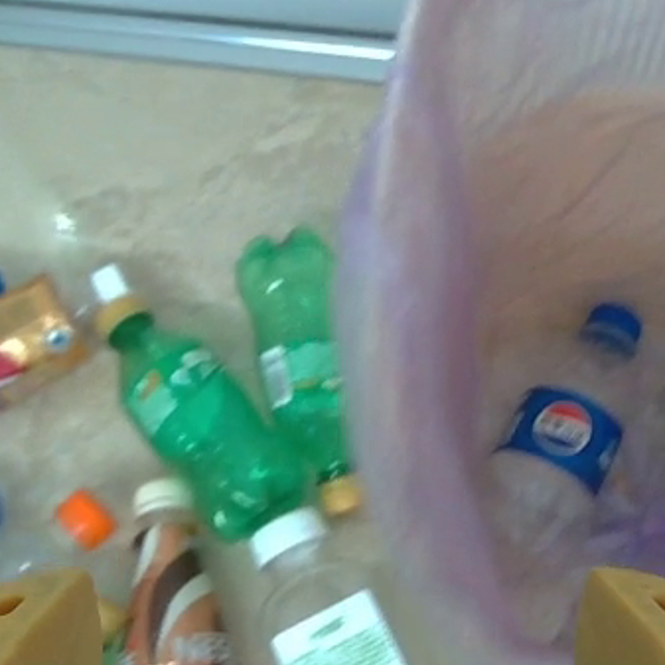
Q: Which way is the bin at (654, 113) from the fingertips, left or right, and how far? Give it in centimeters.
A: It's 12 cm to the right.
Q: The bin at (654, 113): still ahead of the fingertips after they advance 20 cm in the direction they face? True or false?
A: true
